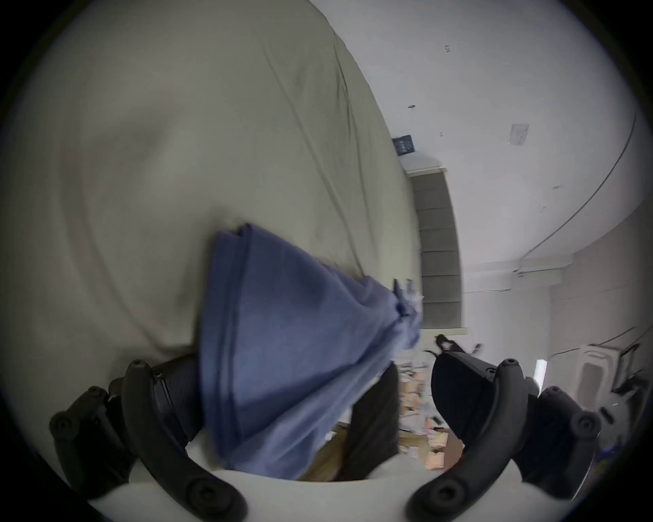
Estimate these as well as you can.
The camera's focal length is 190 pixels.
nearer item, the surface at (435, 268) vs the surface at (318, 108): surface at (318, 108)
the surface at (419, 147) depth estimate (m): 1.129
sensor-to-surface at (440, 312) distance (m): 1.017
